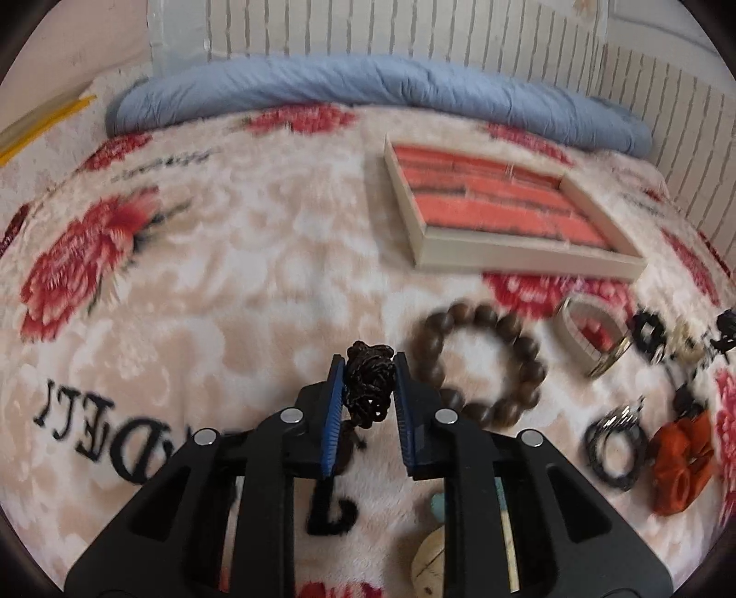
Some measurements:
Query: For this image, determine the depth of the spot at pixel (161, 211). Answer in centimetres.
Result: 26.1 centimetres.
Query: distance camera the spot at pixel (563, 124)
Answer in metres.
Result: 0.636 metres.
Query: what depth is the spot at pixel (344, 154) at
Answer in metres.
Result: 0.373 metres.
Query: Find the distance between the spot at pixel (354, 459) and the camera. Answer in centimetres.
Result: 12.9 centimetres.
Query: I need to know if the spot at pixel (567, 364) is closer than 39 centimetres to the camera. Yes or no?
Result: Yes.
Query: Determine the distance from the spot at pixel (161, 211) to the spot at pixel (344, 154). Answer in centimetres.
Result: 26.0 centimetres.
